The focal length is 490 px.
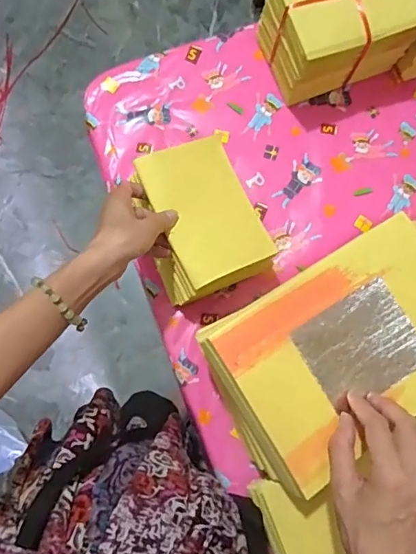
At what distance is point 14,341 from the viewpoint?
15.39 inches

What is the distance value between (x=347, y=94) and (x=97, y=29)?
1081 mm

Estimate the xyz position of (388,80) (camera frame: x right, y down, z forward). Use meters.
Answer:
(0.261, -0.284, 0.696)

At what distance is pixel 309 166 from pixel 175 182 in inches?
8.57

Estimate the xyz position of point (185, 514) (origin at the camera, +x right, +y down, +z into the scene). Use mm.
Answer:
(-20, 207, 443)

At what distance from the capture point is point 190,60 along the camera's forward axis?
682 mm

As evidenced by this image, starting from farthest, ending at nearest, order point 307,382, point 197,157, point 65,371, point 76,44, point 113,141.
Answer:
1. point 76,44
2. point 65,371
3. point 113,141
4. point 197,157
5. point 307,382

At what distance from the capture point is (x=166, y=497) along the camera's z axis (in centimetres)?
45.6

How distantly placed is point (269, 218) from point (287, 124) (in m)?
0.140

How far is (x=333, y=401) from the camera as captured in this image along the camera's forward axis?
0.458m

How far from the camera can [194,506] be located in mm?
457

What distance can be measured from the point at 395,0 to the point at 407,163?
0.209 m

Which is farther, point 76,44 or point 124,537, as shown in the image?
point 76,44

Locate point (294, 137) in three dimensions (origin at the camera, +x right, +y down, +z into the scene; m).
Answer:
(0.121, -0.195, 0.679)

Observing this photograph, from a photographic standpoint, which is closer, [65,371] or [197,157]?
[197,157]

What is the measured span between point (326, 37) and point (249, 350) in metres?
0.382

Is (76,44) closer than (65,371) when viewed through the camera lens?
No

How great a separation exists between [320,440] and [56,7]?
4.911 ft

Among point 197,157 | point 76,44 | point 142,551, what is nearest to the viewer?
point 142,551

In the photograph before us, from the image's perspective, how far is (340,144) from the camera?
67.7 centimetres

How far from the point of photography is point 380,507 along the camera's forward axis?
0.382 m

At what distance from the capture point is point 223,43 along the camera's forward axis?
27.06 inches

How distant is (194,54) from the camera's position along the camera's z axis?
684mm
